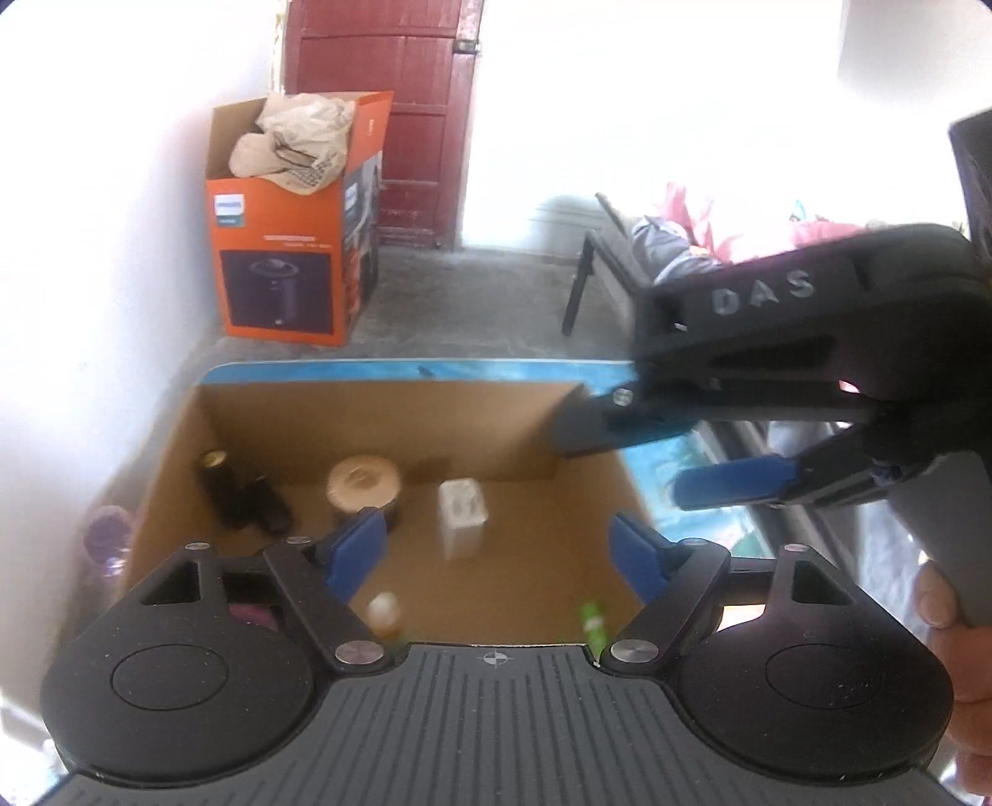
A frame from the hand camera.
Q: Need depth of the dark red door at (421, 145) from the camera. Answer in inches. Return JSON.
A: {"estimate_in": 61.6}
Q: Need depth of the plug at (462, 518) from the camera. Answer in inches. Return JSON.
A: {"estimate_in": 12.4}
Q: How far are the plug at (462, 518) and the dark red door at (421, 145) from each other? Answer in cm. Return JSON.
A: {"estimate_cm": 171.4}
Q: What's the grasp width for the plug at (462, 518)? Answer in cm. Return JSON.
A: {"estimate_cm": 3.5}
